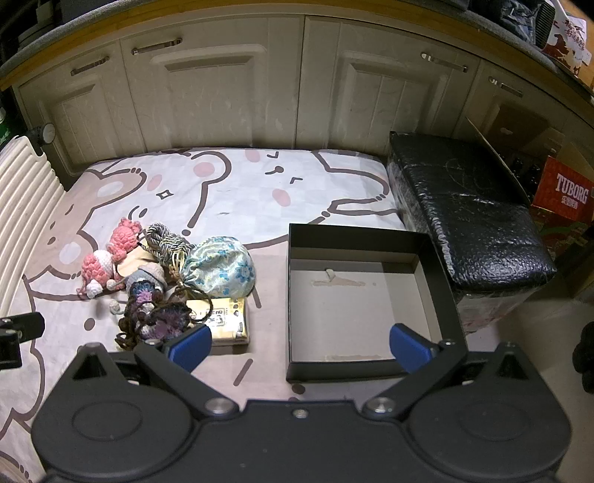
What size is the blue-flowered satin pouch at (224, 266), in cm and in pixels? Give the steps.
Real size ≈ 9.4 cm
Opposite edges: (182, 266), (254, 267)
Apparent size = √((254 - 182)² + (267 - 266)²) = 72 px
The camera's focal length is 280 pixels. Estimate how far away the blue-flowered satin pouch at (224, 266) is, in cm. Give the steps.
Distance = focal length · real size / apparent size = 280 · 9.4 / 72 = 36.6 cm
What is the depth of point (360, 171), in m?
0.536
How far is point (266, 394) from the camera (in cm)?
27.7
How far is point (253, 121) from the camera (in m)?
0.512
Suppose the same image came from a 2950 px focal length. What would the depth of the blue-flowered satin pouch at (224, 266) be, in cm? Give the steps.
Distance = focal length · real size / apparent size = 2950 · 9.4 / 72 = 385.1 cm
